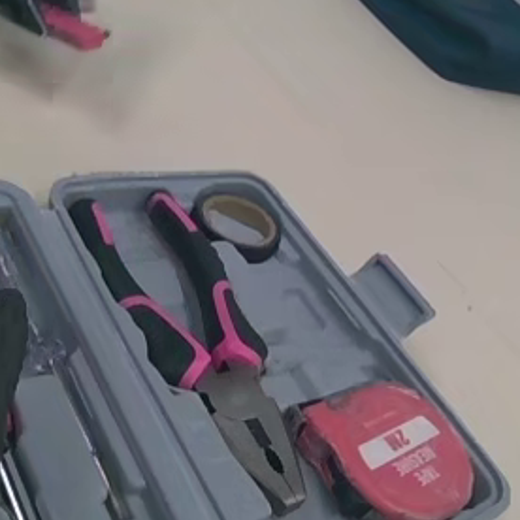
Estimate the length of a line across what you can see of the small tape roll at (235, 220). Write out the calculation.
Actual size ≈ 4.5 cm
Edges: (199, 198), (278, 246)
Size in pixels = √((278 - 199)² + (246 - 198)²) = 92 px
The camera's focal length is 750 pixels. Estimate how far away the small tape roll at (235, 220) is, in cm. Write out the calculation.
Depth = focal length × actual size / size in pixels = 750 × 4.5 / 92 = 36.7 cm
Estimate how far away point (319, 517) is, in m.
0.26
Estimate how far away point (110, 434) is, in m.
0.24
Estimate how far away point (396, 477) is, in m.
0.27
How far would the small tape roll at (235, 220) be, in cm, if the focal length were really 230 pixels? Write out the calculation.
Depth = focal length × actual size / size in pixels = 230 × 4.5 / 92 = 11.2 cm
